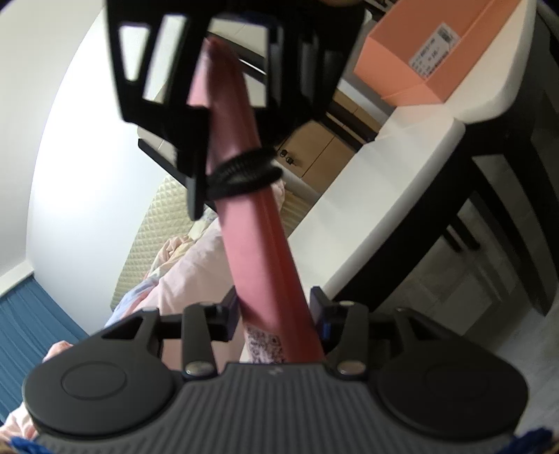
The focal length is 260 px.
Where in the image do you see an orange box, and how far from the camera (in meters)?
[430,52], 0.213 meters

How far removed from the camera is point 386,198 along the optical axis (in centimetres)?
23.7

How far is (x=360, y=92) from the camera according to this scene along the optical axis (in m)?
0.669

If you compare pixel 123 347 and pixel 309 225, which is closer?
pixel 123 347

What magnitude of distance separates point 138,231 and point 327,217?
1699 millimetres

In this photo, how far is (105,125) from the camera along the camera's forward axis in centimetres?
154.6

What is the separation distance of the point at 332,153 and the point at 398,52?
32.39 inches

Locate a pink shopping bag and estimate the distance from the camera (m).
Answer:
[252,210], 0.114 m

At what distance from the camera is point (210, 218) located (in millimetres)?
1051

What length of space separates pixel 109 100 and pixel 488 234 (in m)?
2.343

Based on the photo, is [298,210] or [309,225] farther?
[298,210]

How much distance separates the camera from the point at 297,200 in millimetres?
1309

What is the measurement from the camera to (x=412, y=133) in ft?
0.924

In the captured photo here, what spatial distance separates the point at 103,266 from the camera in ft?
6.656

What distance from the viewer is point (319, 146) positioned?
102.7 centimetres

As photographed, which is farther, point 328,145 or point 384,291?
point 328,145

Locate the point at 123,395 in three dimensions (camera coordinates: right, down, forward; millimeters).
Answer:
(-36, 38, 42)

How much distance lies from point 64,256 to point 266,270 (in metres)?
3.151

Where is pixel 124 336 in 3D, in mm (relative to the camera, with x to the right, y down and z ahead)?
(-55, 37, 75)

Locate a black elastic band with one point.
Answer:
[245, 171]
